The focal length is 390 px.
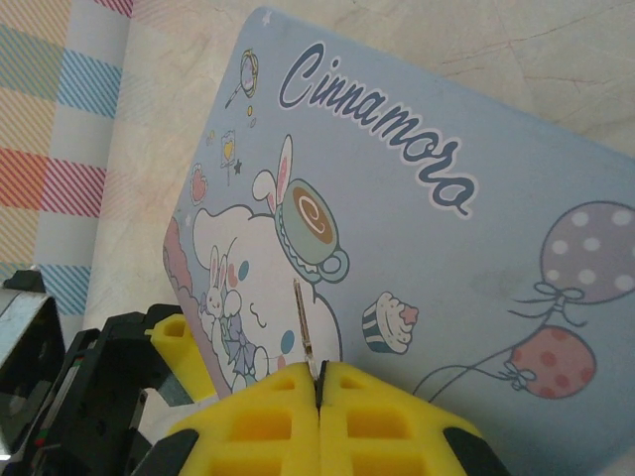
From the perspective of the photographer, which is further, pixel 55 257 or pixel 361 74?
pixel 55 257

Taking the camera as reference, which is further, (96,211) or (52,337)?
(96,211)

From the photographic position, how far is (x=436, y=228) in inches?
3.39

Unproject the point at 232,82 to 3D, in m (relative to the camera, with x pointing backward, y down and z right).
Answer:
(-0.159, -0.064, -0.033)

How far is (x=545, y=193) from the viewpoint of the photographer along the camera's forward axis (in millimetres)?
70

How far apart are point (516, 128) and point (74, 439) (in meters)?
0.189

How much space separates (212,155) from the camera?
6.56 inches

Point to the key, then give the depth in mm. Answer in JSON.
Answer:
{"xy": [305, 327], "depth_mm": 107}

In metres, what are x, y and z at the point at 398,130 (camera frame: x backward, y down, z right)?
(-0.097, -0.027, 0.021)

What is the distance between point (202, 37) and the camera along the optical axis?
15.15 inches

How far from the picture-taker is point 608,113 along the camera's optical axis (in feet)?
0.413

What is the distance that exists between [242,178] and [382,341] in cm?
8.4

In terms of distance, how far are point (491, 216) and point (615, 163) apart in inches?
0.83

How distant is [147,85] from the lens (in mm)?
507

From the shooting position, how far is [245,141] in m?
0.148

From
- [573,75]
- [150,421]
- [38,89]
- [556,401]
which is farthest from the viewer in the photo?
[38,89]

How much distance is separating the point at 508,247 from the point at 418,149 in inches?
1.26

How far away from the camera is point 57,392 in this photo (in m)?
0.170
